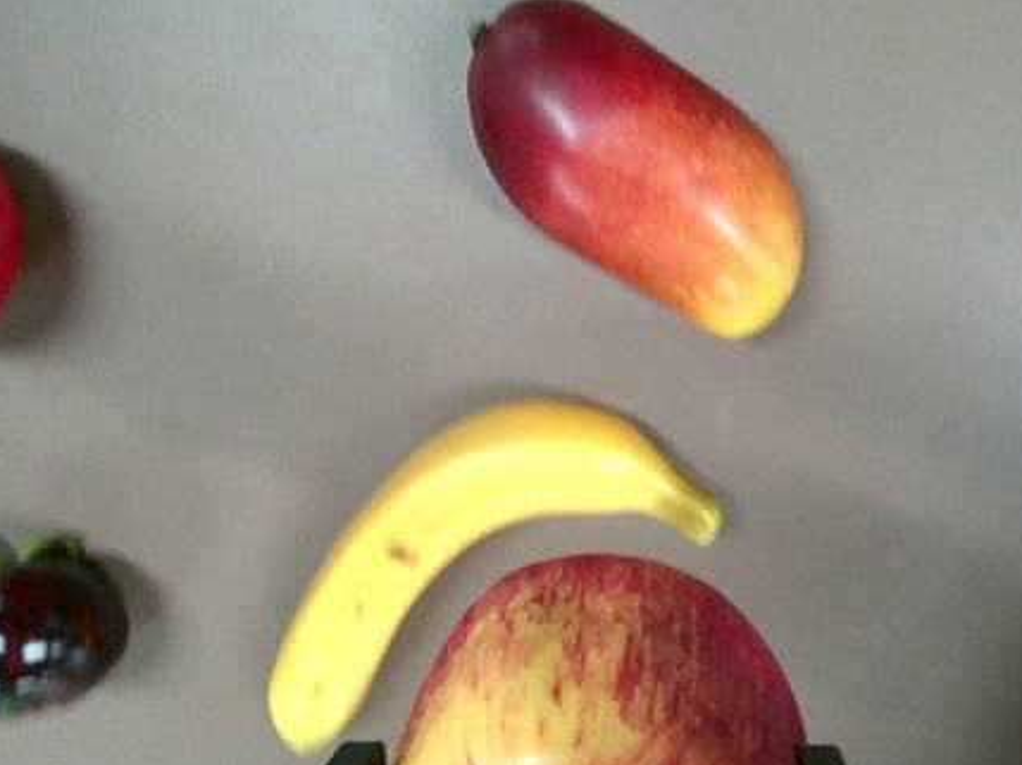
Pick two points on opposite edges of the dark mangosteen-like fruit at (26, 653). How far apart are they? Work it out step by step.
Real size ≈ 5.7 cm
Endpoints: (23, 552), (29, 712)
Size in the image = sqrt((29 - 23)^2 + (712 - 552)^2) = 160 px
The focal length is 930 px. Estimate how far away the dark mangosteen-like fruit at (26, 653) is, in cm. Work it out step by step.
Distance from the camera = focal length * real size / size in the image = 930 * 5.7 / 160 = 33.1 cm
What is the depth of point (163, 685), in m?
0.38
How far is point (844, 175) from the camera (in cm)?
31.5
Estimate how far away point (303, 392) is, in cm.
34.2
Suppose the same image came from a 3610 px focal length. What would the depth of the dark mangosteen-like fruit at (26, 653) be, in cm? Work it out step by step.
Distance from the camera = focal length * real size / size in the image = 3610 * 5.7 / 160 = 128.6 cm
